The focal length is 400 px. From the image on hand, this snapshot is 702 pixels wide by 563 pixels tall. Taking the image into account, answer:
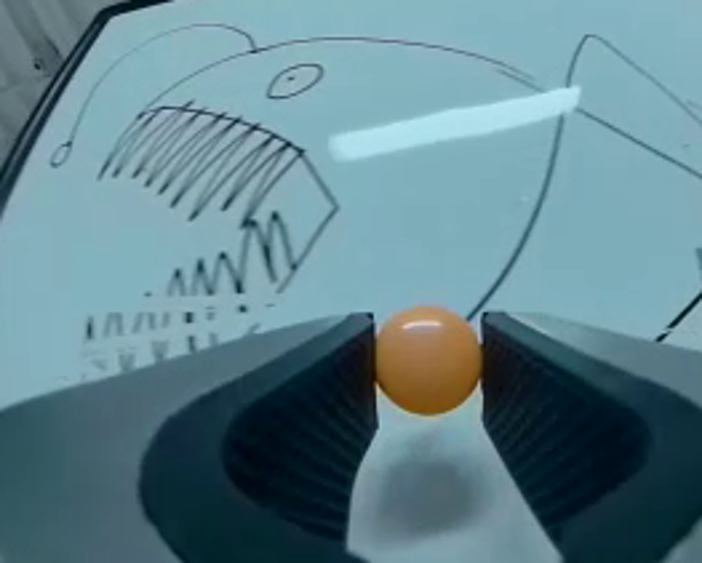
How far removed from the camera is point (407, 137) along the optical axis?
0.607 ft

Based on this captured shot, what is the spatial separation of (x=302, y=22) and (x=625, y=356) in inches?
11.02

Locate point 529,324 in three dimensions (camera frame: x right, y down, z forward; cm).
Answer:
(4.1, 1.2, 9.4)

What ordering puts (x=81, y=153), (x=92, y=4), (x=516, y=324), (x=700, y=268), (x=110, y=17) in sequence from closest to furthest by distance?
(x=516, y=324), (x=700, y=268), (x=81, y=153), (x=110, y=17), (x=92, y=4)

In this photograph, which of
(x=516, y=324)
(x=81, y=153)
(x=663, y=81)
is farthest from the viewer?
(x=81, y=153)

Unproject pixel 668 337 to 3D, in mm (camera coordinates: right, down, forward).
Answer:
(110, 29, 126)

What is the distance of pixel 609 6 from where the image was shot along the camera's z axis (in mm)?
205

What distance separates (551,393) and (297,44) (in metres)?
0.250

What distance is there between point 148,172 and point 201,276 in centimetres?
7.6

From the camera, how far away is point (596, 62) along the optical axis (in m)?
0.184

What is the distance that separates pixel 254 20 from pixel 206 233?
18.7 centimetres

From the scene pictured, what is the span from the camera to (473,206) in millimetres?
163

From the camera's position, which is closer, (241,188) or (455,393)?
(455,393)

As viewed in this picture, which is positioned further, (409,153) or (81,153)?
(81,153)

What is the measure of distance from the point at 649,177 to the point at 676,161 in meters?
0.021

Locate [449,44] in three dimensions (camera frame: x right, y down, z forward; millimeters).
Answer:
(59, -143, 211)

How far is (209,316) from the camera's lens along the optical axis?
16.4 centimetres

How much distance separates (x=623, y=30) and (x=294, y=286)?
0.259 meters

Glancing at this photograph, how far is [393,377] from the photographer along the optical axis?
119 mm

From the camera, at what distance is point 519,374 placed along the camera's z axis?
89 millimetres

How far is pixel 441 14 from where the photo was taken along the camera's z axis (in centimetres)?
22.7

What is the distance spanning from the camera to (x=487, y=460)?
0.417ft

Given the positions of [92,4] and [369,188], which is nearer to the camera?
[369,188]
